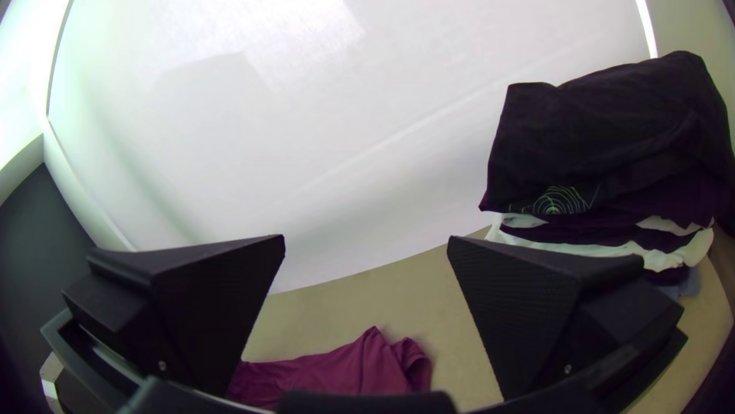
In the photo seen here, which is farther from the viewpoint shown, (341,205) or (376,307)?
(341,205)

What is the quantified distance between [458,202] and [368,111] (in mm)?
254

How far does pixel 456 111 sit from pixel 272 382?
0.651 m

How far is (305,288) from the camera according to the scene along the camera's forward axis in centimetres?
61.9

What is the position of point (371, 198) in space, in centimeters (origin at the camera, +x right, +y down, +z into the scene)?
(0.7, 4.7, 53.2)

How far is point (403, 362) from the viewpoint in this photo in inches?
12.26

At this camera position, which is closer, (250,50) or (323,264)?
(250,50)

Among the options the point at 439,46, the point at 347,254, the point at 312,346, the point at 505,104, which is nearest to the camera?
the point at 505,104

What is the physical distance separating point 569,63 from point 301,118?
0.522m

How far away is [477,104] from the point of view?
0.419 metres

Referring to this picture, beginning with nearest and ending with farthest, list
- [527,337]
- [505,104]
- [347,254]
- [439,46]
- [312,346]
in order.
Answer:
[527,337] < [505,104] < [439,46] < [312,346] < [347,254]

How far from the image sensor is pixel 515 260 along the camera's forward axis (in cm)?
6.0

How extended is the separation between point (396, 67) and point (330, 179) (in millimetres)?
249

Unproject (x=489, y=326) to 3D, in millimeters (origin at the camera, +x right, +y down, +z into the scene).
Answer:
(40, 49, 69)

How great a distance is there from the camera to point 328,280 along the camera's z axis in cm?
63.8

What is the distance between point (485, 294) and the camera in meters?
0.075

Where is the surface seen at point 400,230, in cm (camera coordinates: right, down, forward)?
(7.1, 11.9, 56.4)

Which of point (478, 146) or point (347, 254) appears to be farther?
point (347, 254)

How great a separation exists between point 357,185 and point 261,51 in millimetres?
313

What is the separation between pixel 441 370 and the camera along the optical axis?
0.289 metres

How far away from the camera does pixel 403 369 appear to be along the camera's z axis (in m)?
0.299

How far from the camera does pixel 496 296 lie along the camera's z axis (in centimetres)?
6.8

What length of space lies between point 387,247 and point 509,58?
465 millimetres
